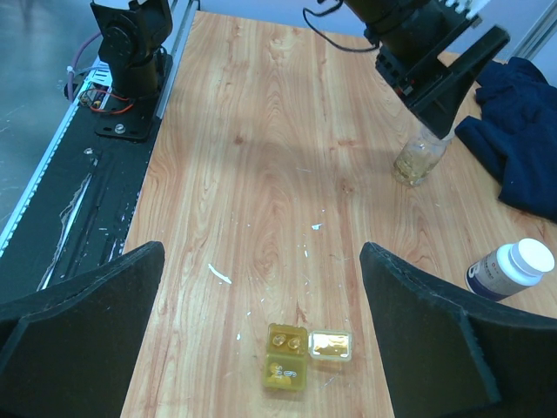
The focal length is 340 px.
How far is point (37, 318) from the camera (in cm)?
7.2
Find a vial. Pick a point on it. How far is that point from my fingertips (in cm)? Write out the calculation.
Where the fingertips would meet: at (261, 251), depth ≈ 14.9 cm
Vial: at (515, 267), depth ≈ 35.8 cm
Ahead = object depth - fingertip depth = 35.8 - 14.9 = 20.9 cm
Right of the fingertips ≈ 26.3 cm
Down from the fingertips ≈ 4.6 cm
Straight-line distance = sqrt(ahead^2 + right^2 + down^2) = sqrt(20.9^2 + 26.3^2 + 4.6^2) = 33.9 cm
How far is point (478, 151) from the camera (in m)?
0.546
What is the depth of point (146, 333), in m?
0.334
